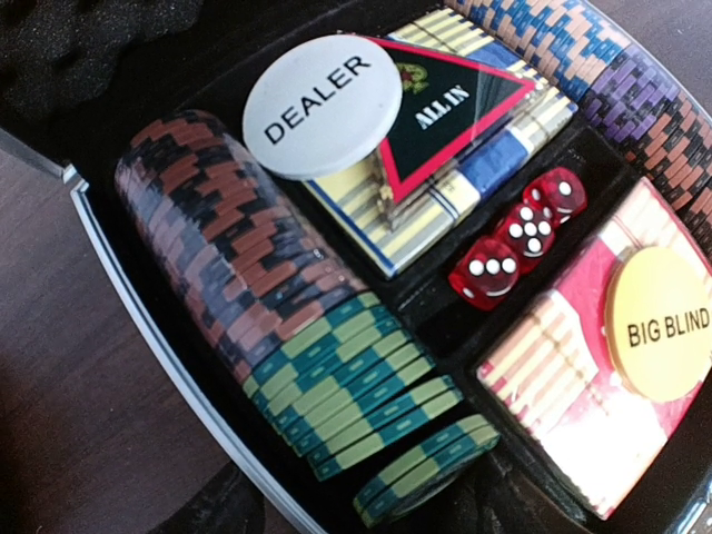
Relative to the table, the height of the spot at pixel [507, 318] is 0.7 in.
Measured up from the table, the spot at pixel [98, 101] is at 1.8 in.
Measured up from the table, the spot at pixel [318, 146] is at 1.4 in.
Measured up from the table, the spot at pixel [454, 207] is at 1.0 in.
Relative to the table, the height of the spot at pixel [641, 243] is 1.0 in.
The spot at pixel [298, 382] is 1.7 in above the table.
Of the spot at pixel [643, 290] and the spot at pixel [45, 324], the spot at pixel [45, 324] is lower.
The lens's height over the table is 4.6 in.
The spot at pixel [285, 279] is 1.7 in above the table.
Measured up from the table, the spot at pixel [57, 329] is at 0.0 in.
